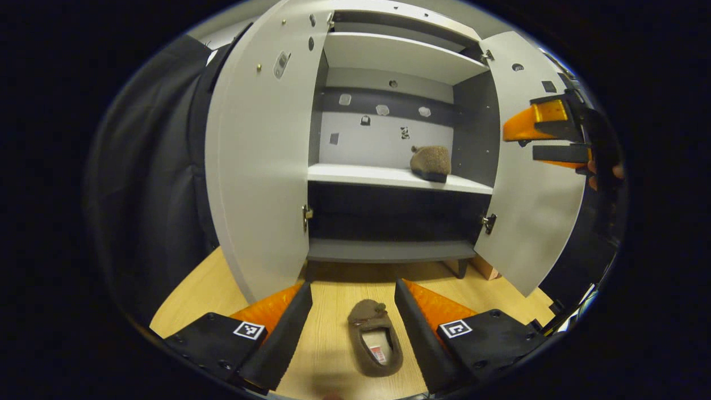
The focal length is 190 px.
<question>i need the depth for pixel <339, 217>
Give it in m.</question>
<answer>About 0.663 m from the camera.</answer>
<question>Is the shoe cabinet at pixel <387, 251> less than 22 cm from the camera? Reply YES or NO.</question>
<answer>NO</answer>
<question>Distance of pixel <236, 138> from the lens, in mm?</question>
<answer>Approximately 112 mm.</answer>
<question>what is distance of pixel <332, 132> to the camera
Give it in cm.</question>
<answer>Estimated at 66.4 cm.</answer>
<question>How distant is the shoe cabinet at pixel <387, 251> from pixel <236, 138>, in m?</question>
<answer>About 0.451 m.</answer>
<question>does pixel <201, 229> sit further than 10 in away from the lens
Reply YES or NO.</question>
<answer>YES</answer>
